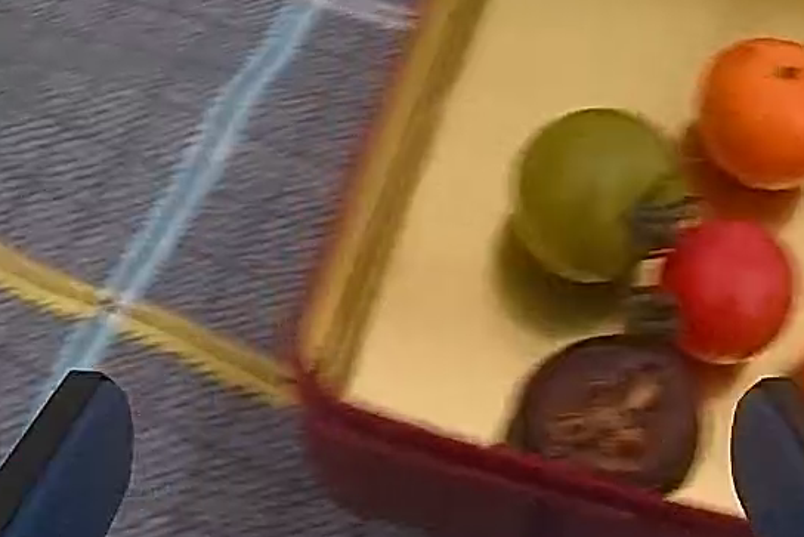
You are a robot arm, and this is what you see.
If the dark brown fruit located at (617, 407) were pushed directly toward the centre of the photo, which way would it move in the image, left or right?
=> left
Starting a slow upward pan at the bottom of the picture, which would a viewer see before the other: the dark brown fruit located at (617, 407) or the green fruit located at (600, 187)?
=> the dark brown fruit
